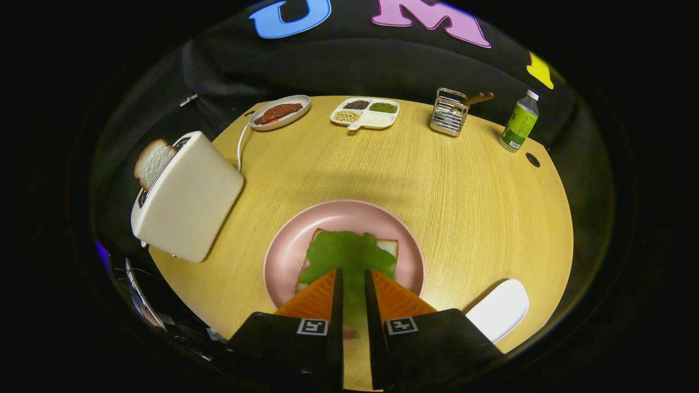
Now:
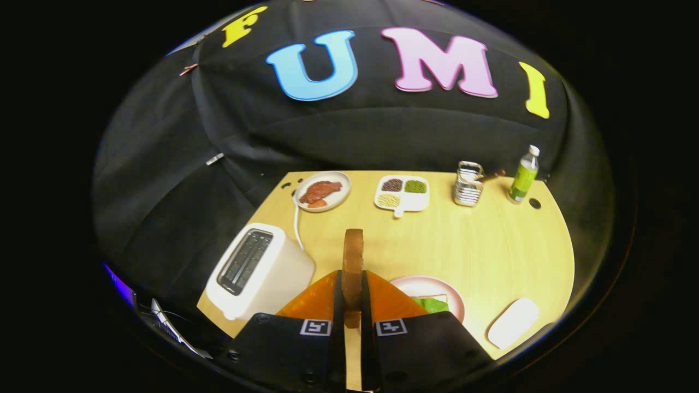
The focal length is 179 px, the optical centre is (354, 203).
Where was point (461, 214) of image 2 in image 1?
[437, 140]
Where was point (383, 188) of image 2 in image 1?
[345, 106]
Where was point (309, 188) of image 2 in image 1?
[267, 111]
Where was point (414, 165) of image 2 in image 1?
[389, 94]
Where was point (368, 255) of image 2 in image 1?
[305, 171]
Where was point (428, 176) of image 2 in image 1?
[402, 102]
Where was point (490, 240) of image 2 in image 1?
[472, 176]
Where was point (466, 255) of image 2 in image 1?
[436, 186]
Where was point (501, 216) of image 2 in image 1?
[488, 155]
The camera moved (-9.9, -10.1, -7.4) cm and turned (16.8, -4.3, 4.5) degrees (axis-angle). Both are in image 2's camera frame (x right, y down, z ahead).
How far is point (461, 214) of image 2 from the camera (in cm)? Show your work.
Match in image 1: (437, 140)
Lens distortion: too large to triangulate
Depth ≈ 43.0 cm
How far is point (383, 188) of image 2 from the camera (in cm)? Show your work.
Match in image 1: (345, 106)
Lens distortion: too large to triangulate
Depth ≈ 56.2 cm
